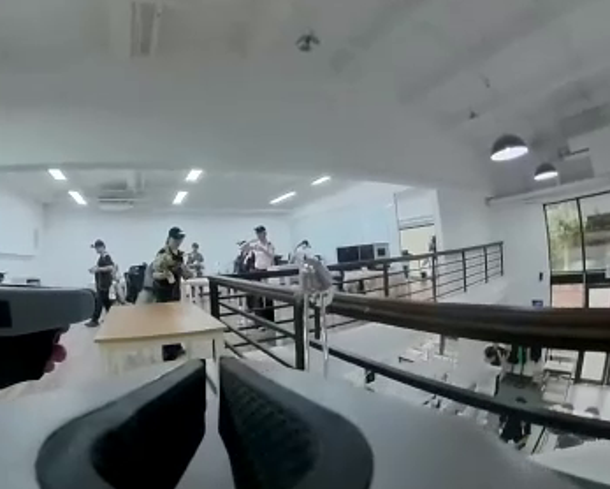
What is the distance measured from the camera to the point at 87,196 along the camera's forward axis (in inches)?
170.33

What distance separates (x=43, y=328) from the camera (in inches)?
4.59

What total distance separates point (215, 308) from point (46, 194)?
5.112 m

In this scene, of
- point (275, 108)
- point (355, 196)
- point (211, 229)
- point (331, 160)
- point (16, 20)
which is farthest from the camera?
point (355, 196)

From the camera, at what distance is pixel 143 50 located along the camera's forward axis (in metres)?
2.089

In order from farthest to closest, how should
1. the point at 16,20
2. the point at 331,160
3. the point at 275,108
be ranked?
the point at 331,160 > the point at 275,108 > the point at 16,20

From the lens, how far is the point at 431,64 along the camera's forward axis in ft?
11.441

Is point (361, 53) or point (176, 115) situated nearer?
point (176, 115)

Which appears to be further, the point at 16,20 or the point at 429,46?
the point at 429,46

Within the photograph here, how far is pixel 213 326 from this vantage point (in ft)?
5.210

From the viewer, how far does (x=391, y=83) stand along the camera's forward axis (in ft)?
12.847

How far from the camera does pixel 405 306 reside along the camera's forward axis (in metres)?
0.820

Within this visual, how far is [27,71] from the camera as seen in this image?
1.403 metres

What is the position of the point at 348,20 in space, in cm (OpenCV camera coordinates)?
(69.1, -253.1, 261.3)

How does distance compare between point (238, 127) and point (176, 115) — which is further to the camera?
point (238, 127)

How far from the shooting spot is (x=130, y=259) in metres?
5.003

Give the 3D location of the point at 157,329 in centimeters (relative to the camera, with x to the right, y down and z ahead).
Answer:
(-89.6, 56.3, 145.3)

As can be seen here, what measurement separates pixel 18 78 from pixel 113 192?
3.484 meters

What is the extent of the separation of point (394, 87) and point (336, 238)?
3.326 metres

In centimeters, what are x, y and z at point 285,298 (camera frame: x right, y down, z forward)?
(-9.1, 27.1, 134.8)

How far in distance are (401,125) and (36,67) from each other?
17.455 ft

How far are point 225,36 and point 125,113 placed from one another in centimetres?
146.2

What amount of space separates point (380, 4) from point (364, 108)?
1.642 meters
